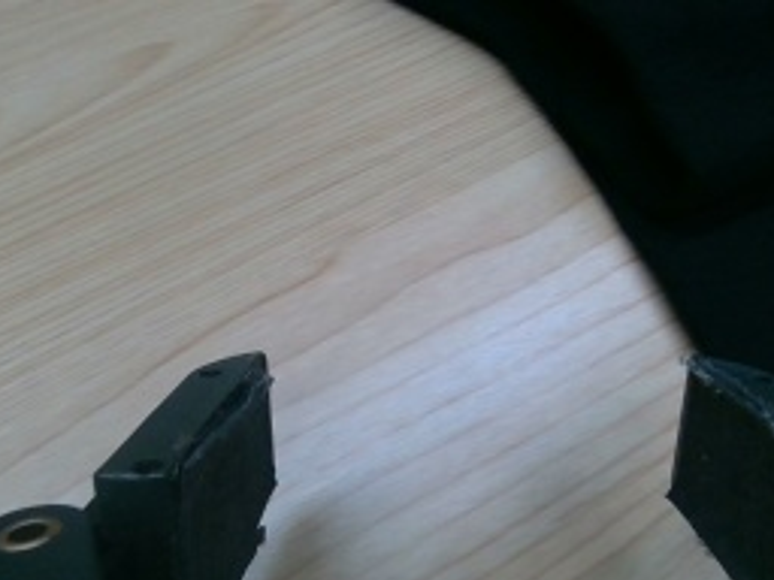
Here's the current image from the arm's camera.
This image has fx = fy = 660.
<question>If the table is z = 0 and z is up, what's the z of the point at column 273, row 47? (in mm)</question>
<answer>0 mm</answer>
